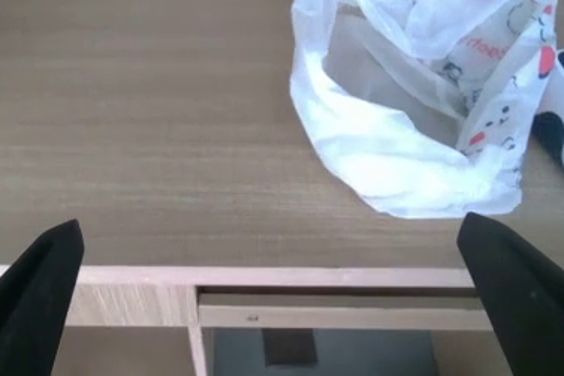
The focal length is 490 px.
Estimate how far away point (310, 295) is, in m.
0.484
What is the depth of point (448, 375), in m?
1.038
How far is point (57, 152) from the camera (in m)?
0.455
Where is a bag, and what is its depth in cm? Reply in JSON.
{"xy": [424, 59], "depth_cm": 52.2}
